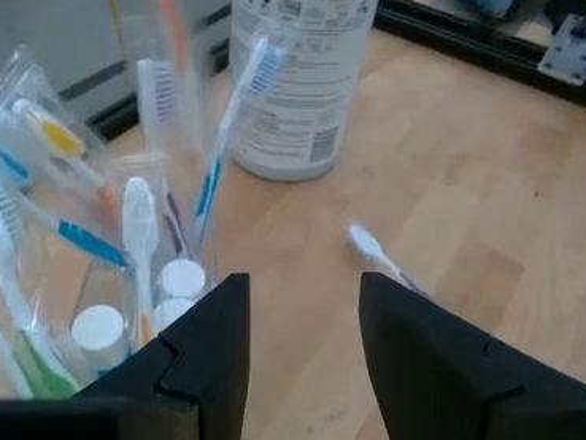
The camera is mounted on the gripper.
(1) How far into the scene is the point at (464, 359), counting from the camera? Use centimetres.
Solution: 7.0 cm
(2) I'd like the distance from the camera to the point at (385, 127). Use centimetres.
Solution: 51.5 cm
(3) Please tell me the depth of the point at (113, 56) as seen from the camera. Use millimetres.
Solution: 2070 mm
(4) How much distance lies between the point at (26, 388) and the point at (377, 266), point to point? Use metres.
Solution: 0.260 m
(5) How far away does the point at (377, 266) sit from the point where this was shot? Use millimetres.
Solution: 386 mm
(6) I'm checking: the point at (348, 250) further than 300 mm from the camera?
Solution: yes
